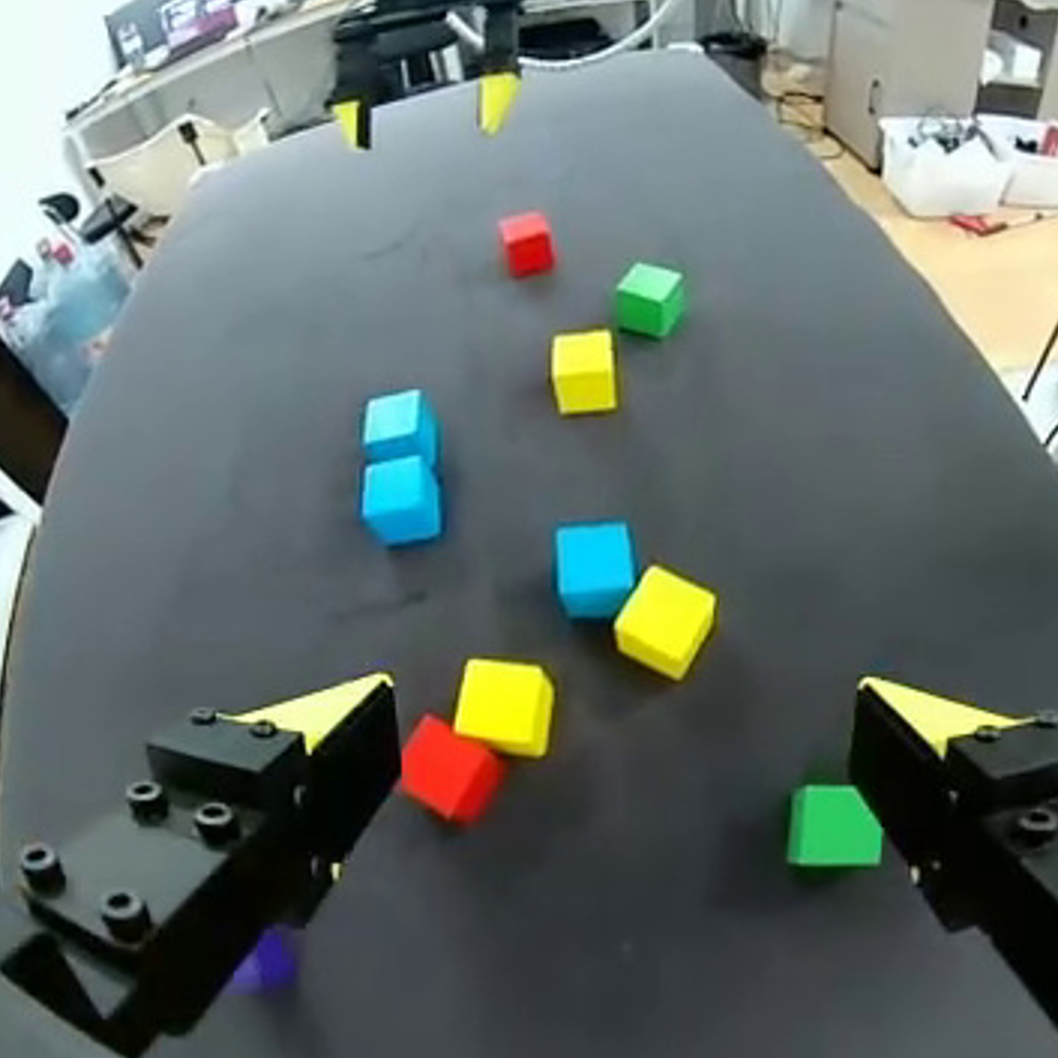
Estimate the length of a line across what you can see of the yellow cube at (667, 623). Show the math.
Real size ≈ 3.3 cm
Endpoints: (628, 603), (703, 641)
Size in the image = √((703 − 628)² + (641 − 603)²) = 84 px
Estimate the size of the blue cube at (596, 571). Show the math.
Real size ≈ 4.0 cm
Endpoints: (596, 526), (596, 618)
Size in the image = 618 − 526 = 92 px
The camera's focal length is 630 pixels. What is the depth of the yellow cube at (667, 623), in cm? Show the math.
Distance = focal length × real size ÷ size in the image = 630 × 3.3 ÷ 84 = 24.8 cm
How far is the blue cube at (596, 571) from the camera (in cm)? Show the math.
Distance = focal length × real size ÷ size in the image = 630 × 4.0 ÷ 92 = 27.4 cm
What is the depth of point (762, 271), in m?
0.407
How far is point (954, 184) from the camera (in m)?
1.621
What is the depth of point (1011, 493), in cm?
29.1
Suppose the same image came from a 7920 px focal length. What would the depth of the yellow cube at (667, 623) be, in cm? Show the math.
Distance = focal length × real size ÷ size in the image = 7920 × 3.3 ÷ 84 = 311.1 cm
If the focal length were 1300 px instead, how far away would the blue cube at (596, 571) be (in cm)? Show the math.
Distance = focal length × real size ÷ size in the image = 1300 × 4.0 ÷ 92 = 56.5 cm
